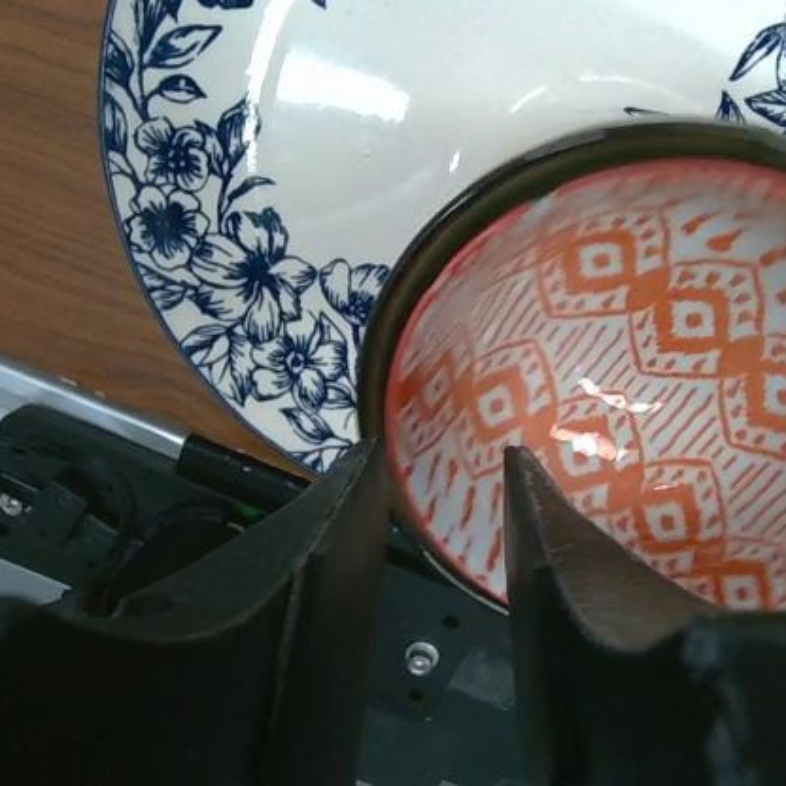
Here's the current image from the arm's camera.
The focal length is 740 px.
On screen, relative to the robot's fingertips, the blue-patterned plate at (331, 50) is higher.
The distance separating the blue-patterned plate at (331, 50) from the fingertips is 11.5cm.
